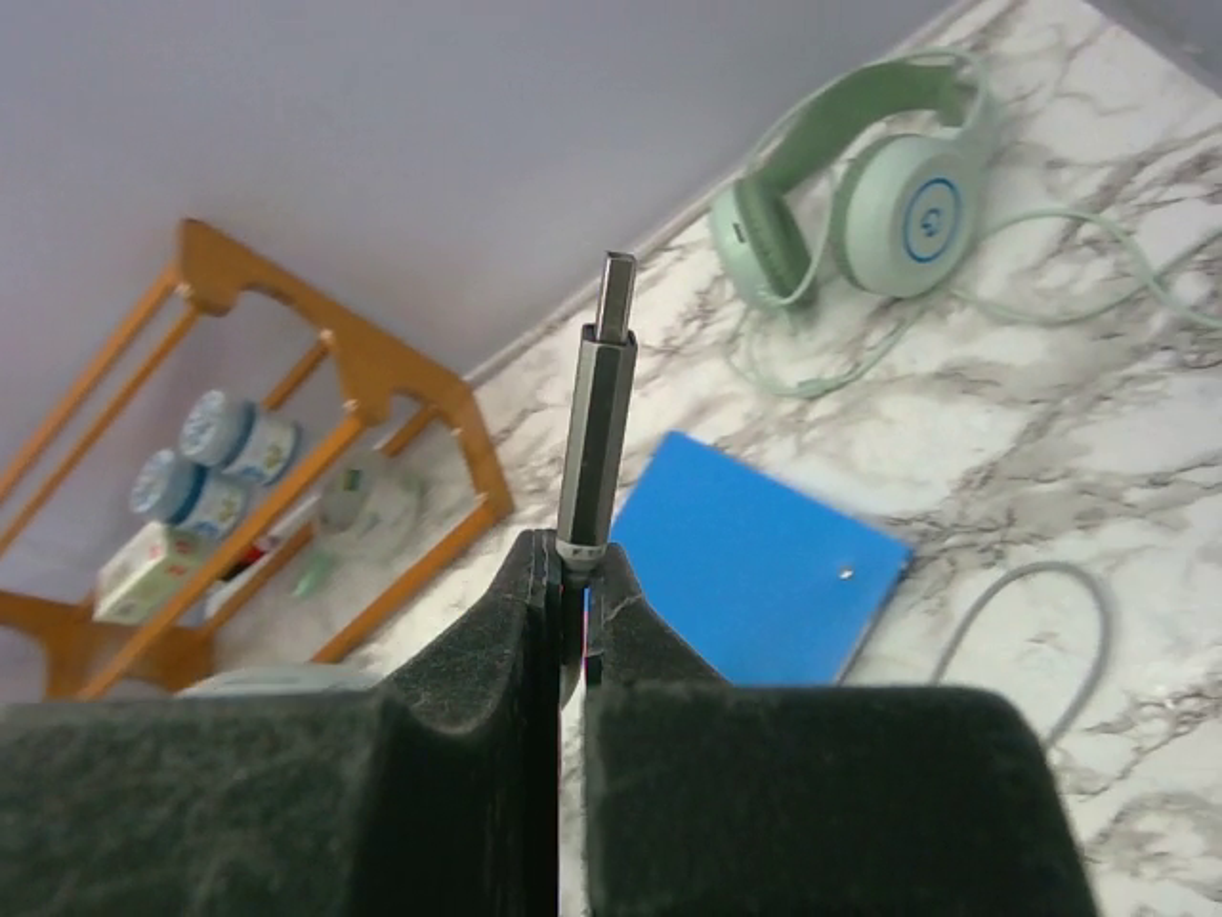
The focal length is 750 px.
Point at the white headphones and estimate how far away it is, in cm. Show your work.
Pixel: (902, 224)
Opposite edges: (710, 230), (990, 153)
Size in the image = sqrt((990 - 710)^2 + (230 - 153)^2) = 290 px
True size ≈ 18.8 cm
Depth = focal length * true size / size in the image = 750 * 18.8 / 290 = 48.6 cm
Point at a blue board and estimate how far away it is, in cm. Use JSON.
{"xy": [766, 577], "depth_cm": 50.0}
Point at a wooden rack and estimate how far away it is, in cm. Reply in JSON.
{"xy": [90, 654], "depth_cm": 79.2}
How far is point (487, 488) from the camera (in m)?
0.676
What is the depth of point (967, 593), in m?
0.435
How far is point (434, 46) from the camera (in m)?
0.540
